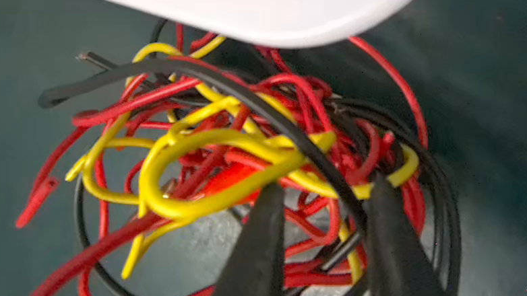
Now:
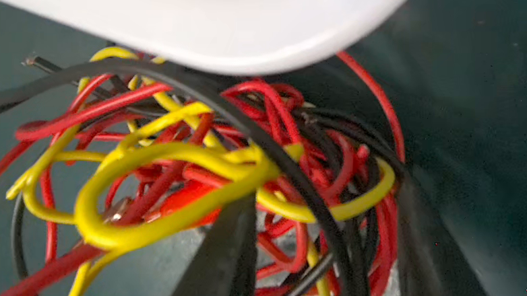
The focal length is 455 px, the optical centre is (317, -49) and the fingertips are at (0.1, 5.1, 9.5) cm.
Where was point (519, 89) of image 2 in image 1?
out of view
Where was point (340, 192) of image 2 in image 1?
[368, 174]
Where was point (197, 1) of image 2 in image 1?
out of view
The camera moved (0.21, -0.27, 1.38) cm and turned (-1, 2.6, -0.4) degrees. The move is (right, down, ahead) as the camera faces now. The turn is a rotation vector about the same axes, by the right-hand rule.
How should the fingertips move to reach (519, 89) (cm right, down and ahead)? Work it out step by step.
Match in image 1: out of view, so can't triangulate
Depth by eye ≈ 15.3 cm
Right of the camera ≈ 6.8 cm
Down from the camera ≈ 4.3 cm
From the fingertips = (right, down, depth) - fingertips = (6.8, 4.3, 15.3) - (0.1, 5.1, 9.5) = (6.7, -0.8, 5.8) cm
Between the fingers? no
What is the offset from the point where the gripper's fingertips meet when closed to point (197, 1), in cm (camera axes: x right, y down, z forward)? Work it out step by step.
Match in image 1: out of view, so can't triangulate
Depth by eye ≈ 7.9 cm
Right of the camera = (x - centre x) × depth / focal length = (197 - 317) × 7.9 / 455 = -2.1 cm
Down from the camera = (y - centre y) × depth / focal length = (1 - (-49)) × 7.9 / 455 = 0.9 cm
From the fingertips = (right, down, depth) - fingertips = (-2.1, 0.9, 7.9) - (0.1, 5.1, 9.5) = (-2.2, -4.2, -1.6) cm
Between the fingers? no
